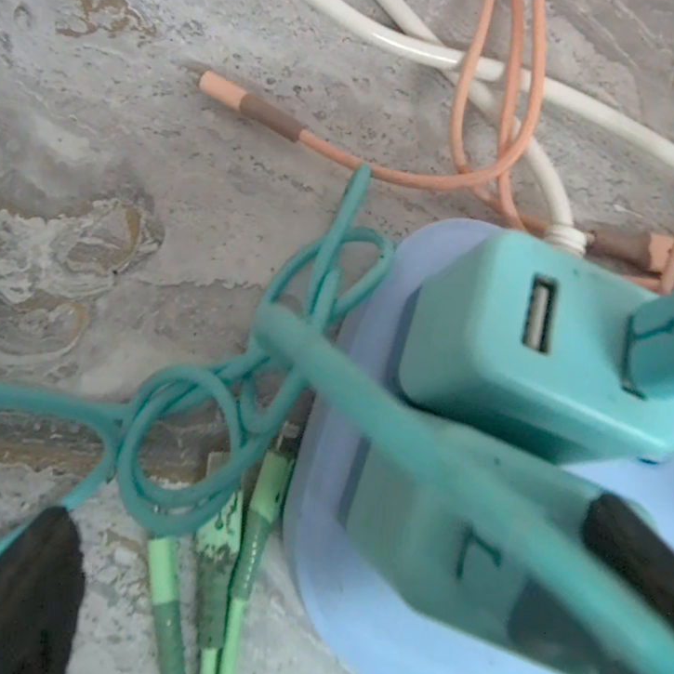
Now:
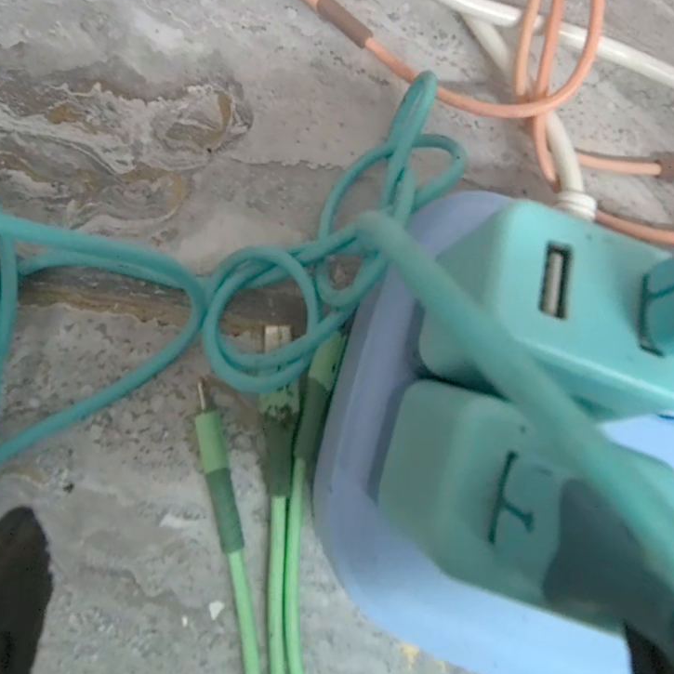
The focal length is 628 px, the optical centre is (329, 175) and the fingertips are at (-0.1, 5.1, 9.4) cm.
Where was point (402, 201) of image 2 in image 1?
[320, 311]
